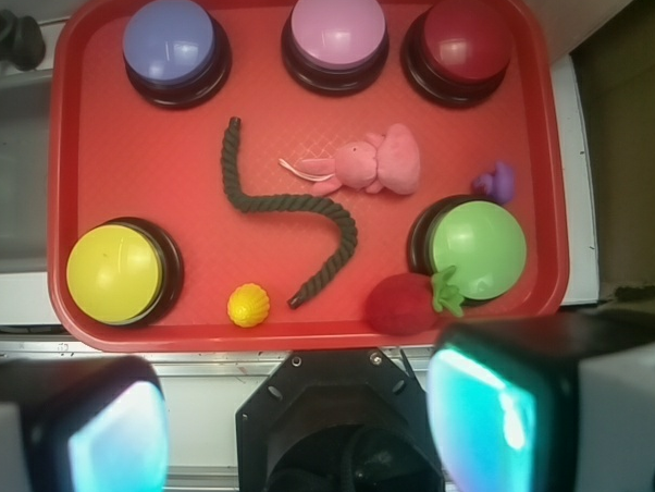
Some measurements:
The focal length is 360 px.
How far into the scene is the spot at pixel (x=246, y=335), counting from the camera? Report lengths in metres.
0.267 metres, roughly.
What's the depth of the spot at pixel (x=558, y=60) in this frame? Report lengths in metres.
Looks like 0.317 metres.
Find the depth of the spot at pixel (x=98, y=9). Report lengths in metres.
Its depth is about 0.273 metres.
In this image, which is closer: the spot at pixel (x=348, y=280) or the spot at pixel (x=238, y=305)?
The spot at pixel (x=238, y=305), by the look of it.
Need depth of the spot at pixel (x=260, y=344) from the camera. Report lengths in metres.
I'd estimate 0.266 metres.
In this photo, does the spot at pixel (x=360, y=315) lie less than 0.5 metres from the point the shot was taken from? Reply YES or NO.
YES.
